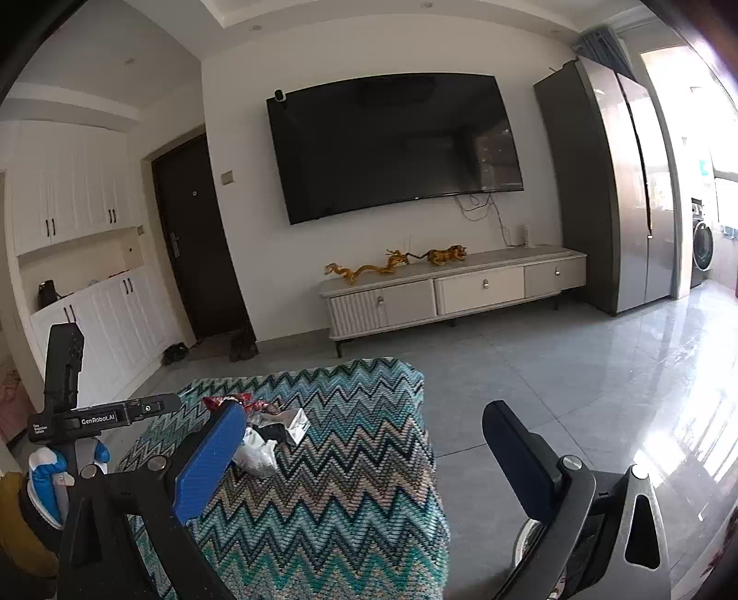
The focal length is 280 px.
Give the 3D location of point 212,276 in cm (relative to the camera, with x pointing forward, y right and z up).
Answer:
(234.2, -140.6, 42.0)

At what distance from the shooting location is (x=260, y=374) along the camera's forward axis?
167.5cm

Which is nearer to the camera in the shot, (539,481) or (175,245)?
(539,481)

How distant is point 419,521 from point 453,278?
4.764 ft

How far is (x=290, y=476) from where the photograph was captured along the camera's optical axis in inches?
14.08

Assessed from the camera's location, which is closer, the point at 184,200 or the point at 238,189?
the point at 238,189

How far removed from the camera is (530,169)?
1.576 metres

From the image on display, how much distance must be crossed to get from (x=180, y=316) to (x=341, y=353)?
1.834 meters

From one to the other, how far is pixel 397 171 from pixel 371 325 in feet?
3.099

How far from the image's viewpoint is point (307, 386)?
577mm

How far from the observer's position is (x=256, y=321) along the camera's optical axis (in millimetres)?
1917

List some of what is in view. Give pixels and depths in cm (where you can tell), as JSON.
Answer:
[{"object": "white TV cabinet", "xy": [461, 291], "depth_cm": 158.7}, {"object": "tall grey refrigerator", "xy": [614, 194]}, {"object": "wall-mounted television", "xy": [392, 148], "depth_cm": 147.9}]

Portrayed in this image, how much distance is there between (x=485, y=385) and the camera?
3.824 feet

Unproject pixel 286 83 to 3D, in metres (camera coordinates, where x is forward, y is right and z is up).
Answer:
(1.326, -0.513, 1.569)

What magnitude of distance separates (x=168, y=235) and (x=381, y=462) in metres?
2.872

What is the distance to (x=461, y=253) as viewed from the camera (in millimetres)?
1646

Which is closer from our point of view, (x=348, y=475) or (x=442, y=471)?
(x=348, y=475)

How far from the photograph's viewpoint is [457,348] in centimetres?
151.3
